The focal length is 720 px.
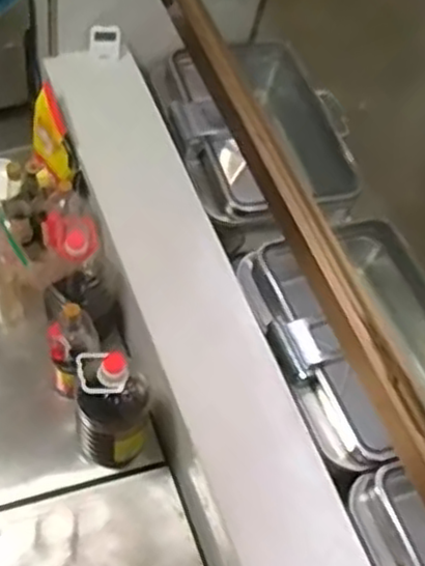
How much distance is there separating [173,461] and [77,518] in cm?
25.9

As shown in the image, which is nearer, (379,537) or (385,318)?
(379,537)

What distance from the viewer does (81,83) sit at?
1930 millimetres

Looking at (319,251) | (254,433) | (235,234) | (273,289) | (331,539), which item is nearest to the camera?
(319,251)

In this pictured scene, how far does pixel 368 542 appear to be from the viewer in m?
1.417

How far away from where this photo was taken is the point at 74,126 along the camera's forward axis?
6.144 feet

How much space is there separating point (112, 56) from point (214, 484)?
113.6cm

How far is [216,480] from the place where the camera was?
4.960 feet

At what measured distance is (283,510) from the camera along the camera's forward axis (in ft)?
4.692

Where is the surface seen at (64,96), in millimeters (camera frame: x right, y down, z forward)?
(-383, -467, 1903)

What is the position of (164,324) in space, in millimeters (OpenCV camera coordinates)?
(-112, 99, 1669)

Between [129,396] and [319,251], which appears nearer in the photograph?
[319,251]

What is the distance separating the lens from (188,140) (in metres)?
1.901

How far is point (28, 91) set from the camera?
2139 millimetres

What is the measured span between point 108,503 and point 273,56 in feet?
4.449

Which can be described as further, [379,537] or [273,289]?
[273,289]

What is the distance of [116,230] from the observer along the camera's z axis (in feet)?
5.862

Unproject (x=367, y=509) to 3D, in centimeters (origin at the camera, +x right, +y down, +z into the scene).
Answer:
(31.8, 46.7, 147.4)

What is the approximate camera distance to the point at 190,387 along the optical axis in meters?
1.599

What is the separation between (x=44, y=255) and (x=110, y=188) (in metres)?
0.267

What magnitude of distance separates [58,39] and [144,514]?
4.066 ft

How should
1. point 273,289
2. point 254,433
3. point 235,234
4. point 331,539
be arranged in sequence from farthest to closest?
point 235,234, point 273,289, point 254,433, point 331,539

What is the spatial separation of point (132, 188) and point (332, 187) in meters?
0.506
